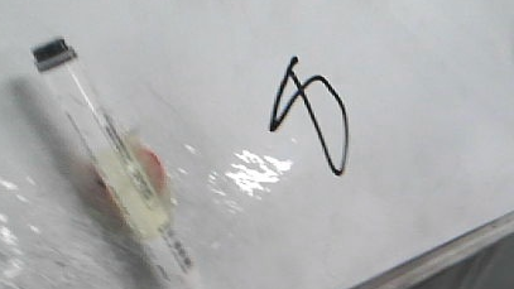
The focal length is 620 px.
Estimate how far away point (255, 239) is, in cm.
33.6
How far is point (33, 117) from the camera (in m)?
0.25
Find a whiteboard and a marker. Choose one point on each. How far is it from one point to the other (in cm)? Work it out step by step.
Whiteboard: pixel (185, 10), depth ≈ 30.9 cm
Marker: pixel (114, 159), depth ≈ 25.2 cm
Offset in the image plane ≈ 7.8 cm
Depth offset = 30.9 − 25.2 = 5.7 cm
Distance = √(offset in the image plane² + depth offset²) = √(7.8² + 5.7²) = 9.7 cm
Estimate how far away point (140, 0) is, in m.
0.29
